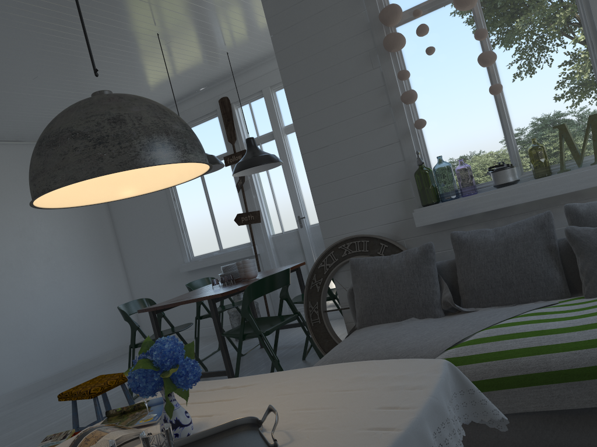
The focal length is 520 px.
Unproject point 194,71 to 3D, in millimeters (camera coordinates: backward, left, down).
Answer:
(-6874, 1384, -2144)

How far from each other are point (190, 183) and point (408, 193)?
16.2ft

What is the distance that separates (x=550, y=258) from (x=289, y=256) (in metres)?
4.66

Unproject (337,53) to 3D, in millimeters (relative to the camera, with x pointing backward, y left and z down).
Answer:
(-4100, -312, -1427)

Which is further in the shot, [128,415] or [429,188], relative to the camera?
[429,188]

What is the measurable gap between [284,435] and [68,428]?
13.9ft

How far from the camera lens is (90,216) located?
8731 millimetres

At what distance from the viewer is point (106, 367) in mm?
7792

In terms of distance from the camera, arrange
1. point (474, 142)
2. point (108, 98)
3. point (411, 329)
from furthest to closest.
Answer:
point (474, 142), point (411, 329), point (108, 98)

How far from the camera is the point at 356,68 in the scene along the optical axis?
159 inches

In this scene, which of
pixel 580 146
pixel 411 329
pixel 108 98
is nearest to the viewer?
pixel 108 98

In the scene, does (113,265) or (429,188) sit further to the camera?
(113,265)

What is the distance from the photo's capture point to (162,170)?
2.03m

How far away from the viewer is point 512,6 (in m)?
3.51

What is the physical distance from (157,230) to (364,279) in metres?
5.73

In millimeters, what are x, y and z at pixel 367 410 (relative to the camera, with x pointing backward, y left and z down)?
(-1583, -210, 545)

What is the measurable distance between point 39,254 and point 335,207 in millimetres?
5525

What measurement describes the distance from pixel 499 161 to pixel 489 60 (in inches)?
27.9

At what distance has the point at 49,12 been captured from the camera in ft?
14.8

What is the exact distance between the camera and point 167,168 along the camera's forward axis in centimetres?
203

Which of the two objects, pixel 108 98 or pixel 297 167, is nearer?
pixel 108 98

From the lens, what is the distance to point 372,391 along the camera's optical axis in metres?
1.73

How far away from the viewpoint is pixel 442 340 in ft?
9.07
